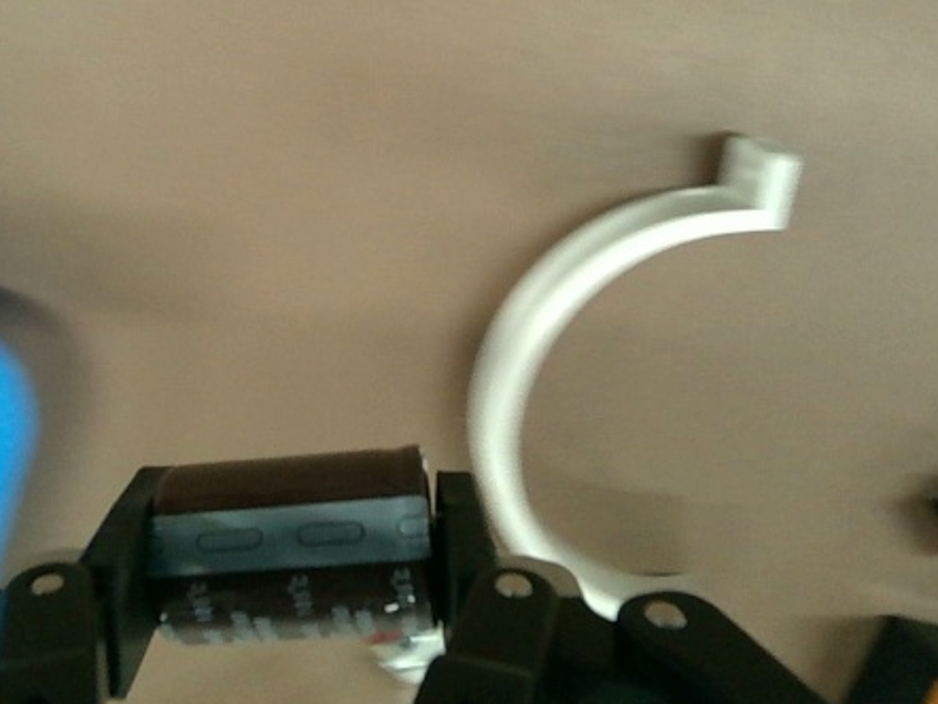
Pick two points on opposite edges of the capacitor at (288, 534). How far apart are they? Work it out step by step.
Real span ~ 2.9 cm
Opposite edges: (284, 459), (294, 637)
Span in pixels = sqrt((294 - 284)**2 + (637 - 459)**2) = 178 px
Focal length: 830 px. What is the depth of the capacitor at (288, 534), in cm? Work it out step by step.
Distance = focal length * real span / span in pixels = 830 * 2.9 / 178 = 13.5 cm
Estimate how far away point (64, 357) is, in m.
0.283
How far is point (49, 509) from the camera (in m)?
0.297
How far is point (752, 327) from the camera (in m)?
0.296
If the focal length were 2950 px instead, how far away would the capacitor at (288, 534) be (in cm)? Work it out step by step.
Distance = focal length * real span / span in pixels = 2950 * 2.9 / 178 = 48.1 cm
